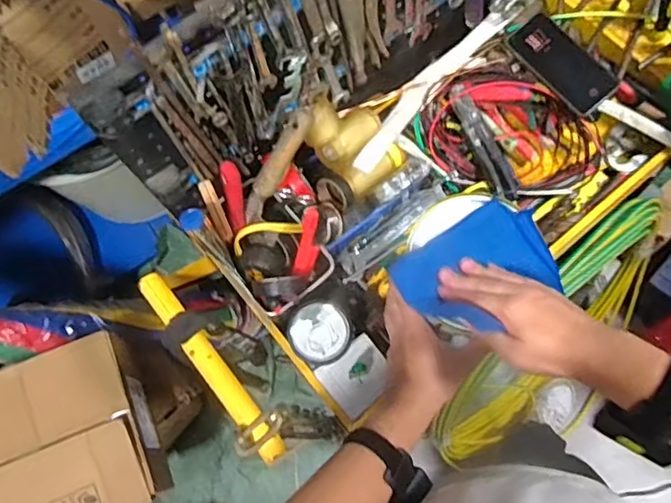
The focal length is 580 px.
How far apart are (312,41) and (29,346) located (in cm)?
76.9

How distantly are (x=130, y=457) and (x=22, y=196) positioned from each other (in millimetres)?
694

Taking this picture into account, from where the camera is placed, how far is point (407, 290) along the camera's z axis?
58.5cm

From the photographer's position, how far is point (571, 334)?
1.599 ft

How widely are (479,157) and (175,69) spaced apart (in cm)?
44.8

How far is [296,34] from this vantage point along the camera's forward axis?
1.943 ft

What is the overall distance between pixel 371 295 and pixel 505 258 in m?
0.240

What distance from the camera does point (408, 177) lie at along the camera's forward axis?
788 mm

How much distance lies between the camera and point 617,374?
1.512 feet

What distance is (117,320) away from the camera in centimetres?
116.7

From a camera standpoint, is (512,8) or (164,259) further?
(164,259)

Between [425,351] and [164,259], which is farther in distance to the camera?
[164,259]

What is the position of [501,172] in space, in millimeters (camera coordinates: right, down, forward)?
(234, -112, 797)

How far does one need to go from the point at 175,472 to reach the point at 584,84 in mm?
1178

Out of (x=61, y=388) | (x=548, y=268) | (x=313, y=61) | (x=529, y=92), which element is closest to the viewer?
(x=548, y=268)

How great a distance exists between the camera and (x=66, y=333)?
3.555 feet

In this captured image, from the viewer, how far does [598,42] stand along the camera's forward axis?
2.894ft

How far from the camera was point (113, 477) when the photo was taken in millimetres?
976

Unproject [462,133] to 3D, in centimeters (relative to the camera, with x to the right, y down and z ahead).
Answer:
(18.6, -17.3, 83.2)

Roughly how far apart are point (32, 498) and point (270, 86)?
77.9 centimetres

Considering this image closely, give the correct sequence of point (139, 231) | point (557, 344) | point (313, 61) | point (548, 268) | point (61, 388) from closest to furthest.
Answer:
point (557, 344) → point (548, 268) → point (313, 61) → point (61, 388) → point (139, 231)

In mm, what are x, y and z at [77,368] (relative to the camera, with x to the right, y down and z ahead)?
(-441, 201, 1014)

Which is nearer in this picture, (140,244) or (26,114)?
(26,114)
